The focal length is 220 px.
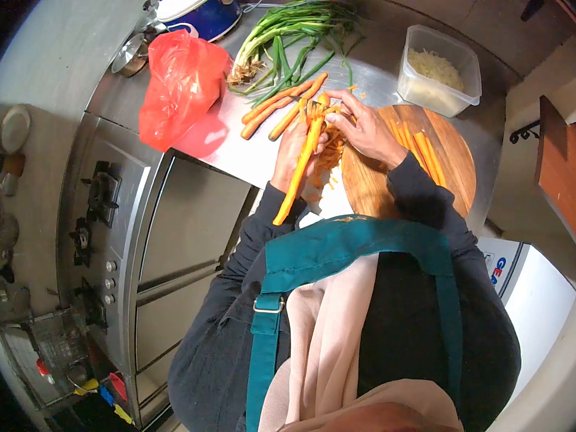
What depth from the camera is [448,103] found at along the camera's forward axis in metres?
0.34

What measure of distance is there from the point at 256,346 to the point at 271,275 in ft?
0.28

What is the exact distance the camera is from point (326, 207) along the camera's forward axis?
45.0 cm

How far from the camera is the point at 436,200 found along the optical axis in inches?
11.05

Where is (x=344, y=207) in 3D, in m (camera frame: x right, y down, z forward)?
(0.114, -0.018, 0.438)

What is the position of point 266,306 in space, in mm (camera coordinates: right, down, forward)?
(-22, 87, 201)

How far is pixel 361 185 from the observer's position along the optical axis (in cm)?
42.5

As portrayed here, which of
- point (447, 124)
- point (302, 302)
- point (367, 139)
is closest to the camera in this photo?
point (302, 302)

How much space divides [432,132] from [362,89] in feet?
0.62

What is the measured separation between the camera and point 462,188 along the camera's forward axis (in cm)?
37.4

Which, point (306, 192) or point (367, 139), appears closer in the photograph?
point (367, 139)

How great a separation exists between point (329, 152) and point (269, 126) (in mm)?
160

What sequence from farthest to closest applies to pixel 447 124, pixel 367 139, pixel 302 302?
1. pixel 447 124
2. pixel 367 139
3. pixel 302 302

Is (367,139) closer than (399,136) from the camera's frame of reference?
Yes

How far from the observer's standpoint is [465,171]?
36.9 centimetres

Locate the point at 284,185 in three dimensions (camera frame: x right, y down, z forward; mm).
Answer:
(-5, -44, 322)

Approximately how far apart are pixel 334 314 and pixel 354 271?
0.169ft

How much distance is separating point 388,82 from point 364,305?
0.50 metres

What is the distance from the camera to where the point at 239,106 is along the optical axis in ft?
1.65

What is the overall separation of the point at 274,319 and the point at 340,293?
0.07 meters

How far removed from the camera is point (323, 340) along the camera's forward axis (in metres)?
0.15

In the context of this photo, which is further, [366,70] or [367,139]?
[366,70]

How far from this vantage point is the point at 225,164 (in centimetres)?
50.8
